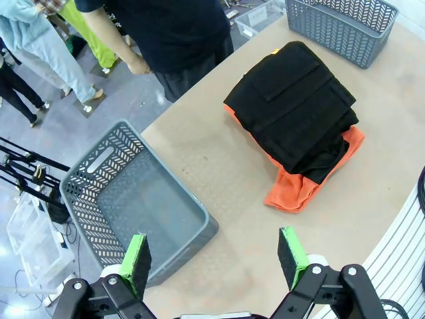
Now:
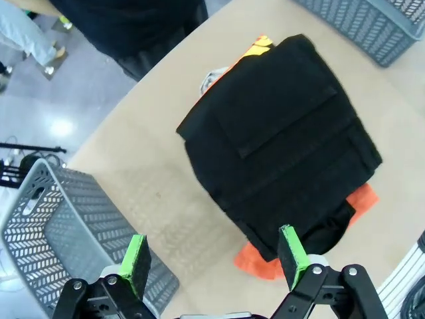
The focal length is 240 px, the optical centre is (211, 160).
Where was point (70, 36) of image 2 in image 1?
[107, 81]
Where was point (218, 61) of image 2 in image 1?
hidden
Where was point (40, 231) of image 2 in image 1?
[93, 197]
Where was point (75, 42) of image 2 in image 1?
[113, 86]
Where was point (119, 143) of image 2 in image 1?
[176, 126]
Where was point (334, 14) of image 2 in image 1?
[324, 37]
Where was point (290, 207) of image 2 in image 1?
[300, 128]
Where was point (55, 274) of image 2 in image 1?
[103, 227]
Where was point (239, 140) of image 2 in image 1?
[264, 92]
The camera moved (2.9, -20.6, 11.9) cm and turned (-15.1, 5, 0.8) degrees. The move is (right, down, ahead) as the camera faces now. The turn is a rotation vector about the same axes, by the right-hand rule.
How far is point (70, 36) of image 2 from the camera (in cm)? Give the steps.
In image 1: (107, 81)
Lens distortion: too large to triangulate
Depth by eye ~ 165.6 cm
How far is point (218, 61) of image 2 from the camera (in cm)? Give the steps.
In image 1: hidden, so can't triangulate
Depth by eye ~ 41.5 cm
